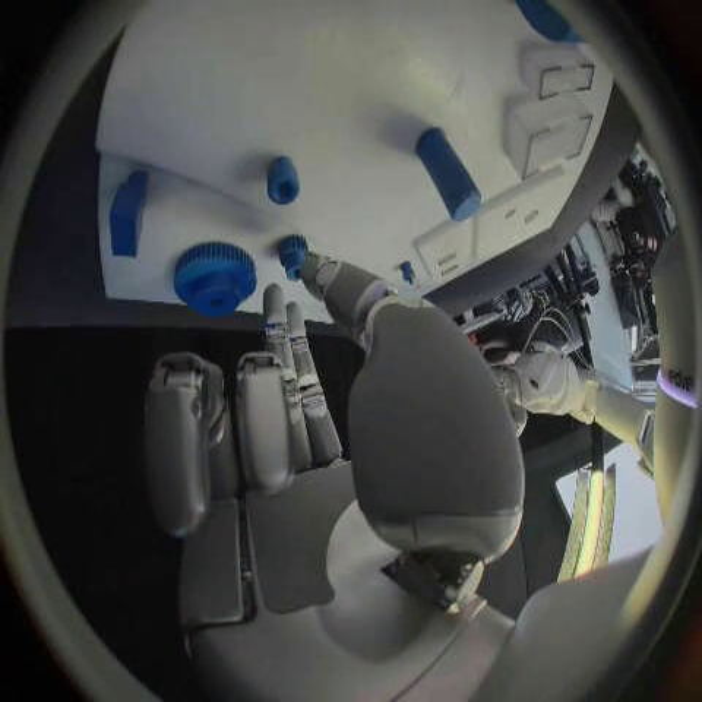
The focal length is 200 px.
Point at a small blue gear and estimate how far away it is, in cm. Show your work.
Position in the image: (293, 253)
Endpoints: (281, 263), (307, 250)
Size in pixels = √((307 − 281)² + (263 − 250)²) = 29 px
True size ≈ 1.9 cm
Depth = focal length × true size ÷ size in pixels = 200 × 1.9 ÷ 29 = 13.1 cm
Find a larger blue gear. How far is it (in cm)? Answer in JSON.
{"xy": [214, 277], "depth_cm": 10.9}
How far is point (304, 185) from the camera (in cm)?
8.4
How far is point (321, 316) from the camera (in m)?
0.270
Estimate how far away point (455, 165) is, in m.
0.064
